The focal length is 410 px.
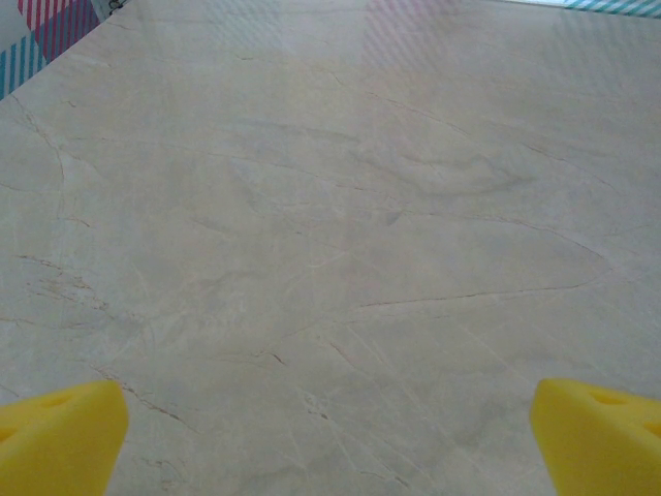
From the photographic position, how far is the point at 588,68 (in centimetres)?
29.3

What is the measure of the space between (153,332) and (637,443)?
6.01 inches

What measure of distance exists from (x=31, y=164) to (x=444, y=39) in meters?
0.296

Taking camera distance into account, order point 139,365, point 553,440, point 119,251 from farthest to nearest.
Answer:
1. point 119,251
2. point 139,365
3. point 553,440

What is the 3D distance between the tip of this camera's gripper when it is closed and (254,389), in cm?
6.3

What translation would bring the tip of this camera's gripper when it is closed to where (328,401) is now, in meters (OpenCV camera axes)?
(0.001, 0.019, 0.053)

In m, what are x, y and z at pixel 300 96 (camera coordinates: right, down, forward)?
(-0.016, -0.099, 0.263)

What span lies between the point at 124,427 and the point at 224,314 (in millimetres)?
74

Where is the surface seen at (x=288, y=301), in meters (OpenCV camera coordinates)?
(-0.015, 0.022, 0.171)

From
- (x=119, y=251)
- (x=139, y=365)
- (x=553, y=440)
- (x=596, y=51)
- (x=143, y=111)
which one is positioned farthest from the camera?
(x=596, y=51)

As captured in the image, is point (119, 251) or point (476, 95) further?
point (476, 95)

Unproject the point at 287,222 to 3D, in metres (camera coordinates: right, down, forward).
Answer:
(-0.018, -0.013, 0.197)

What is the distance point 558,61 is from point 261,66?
0.219 m

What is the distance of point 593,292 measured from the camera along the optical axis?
0.175 metres

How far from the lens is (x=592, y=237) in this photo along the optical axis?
19.5 cm

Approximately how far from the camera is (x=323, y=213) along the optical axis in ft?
0.660

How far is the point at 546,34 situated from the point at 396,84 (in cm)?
15.3

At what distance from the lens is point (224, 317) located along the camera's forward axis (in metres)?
0.165

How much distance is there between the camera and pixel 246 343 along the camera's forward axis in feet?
0.520

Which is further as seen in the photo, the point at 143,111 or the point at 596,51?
the point at 596,51

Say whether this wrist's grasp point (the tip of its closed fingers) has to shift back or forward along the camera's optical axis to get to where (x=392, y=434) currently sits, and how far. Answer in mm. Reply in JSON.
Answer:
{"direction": "forward", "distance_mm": 46}

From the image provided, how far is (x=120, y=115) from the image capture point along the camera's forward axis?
249 mm

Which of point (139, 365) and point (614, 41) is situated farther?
point (614, 41)

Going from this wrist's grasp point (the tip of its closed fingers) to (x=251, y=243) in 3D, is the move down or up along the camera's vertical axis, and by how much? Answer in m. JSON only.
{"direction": "up", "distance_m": 0.038}

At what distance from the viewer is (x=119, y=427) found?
9.2 centimetres

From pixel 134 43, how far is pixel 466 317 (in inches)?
12.01

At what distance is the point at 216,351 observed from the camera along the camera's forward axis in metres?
0.156
